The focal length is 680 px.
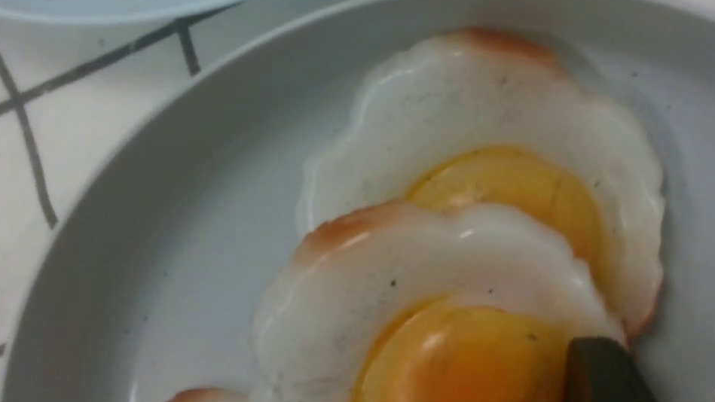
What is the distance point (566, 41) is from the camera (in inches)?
4.82

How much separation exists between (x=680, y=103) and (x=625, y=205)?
0.070 feet

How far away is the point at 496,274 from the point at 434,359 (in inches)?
0.75

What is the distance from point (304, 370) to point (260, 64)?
0.06 m

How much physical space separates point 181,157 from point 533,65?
7.1 centimetres

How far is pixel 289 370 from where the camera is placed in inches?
4.98

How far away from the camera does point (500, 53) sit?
0.417 ft

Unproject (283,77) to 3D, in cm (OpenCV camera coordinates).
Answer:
(-1.4, -2.3, 13.1)

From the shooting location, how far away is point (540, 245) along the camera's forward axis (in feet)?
0.40

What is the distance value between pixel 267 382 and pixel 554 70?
0.08 m

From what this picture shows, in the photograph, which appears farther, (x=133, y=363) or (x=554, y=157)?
(x=133, y=363)

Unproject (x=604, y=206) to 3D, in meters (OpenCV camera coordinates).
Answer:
(0.048, 0.001, 0.130)

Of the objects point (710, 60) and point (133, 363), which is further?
point (133, 363)

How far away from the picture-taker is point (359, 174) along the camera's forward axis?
134 mm

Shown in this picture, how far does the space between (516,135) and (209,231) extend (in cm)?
6.7

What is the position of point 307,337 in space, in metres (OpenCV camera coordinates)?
(-0.009, 0.025, 0.125)

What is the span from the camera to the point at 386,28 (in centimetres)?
12.4

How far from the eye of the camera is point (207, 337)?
0.488ft

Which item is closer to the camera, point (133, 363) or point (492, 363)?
point (492, 363)

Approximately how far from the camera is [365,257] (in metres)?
0.12

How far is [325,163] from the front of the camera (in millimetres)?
136
